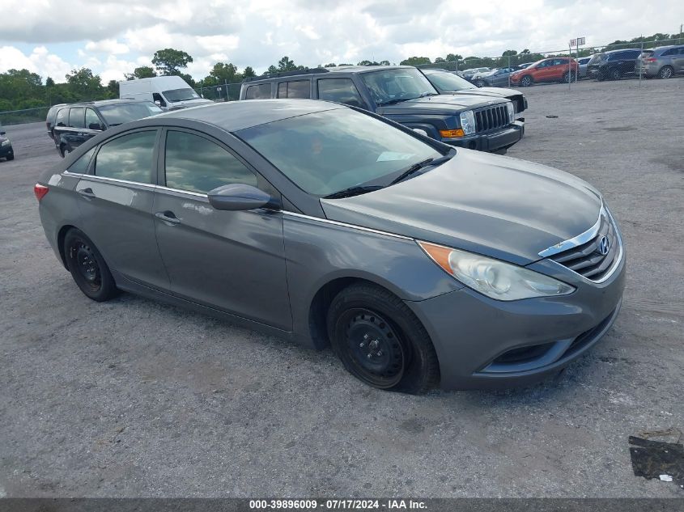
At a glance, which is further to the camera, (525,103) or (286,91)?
(525,103)

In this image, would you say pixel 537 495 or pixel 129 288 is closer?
pixel 537 495

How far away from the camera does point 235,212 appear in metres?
3.82

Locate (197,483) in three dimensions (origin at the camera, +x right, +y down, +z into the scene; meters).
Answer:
(-0.72, 1.13, 2.95)

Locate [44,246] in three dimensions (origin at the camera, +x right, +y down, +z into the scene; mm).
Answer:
(-3773, -123, 7543)

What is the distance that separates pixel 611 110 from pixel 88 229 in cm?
1538

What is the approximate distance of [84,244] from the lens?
17.1 ft

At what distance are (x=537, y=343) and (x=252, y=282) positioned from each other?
1.78 m

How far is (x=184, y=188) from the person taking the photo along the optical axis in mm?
4172

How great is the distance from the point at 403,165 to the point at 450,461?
2.05 meters

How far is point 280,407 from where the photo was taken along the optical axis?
11.5 ft

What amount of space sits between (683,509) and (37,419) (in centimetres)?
350

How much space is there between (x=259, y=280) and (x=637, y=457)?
2.28 metres

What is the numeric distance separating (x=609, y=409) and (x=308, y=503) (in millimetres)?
1645

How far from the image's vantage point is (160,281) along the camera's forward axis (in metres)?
4.53

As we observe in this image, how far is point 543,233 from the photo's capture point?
314 cm

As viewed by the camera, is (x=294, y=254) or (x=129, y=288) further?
(x=129, y=288)

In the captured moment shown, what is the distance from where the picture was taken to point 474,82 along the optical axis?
3612 cm

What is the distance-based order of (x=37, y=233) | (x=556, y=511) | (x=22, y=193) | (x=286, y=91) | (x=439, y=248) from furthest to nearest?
1. (x=22, y=193)
2. (x=286, y=91)
3. (x=37, y=233)
4. (x=439, y=248)
5. (x=556, y=511)

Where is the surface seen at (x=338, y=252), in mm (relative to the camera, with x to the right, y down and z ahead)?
(-18, -18, 3314)

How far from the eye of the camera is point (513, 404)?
3.29 meters

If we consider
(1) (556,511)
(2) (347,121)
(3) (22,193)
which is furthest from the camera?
(3) (22,193)

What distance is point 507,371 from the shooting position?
303 centimetres
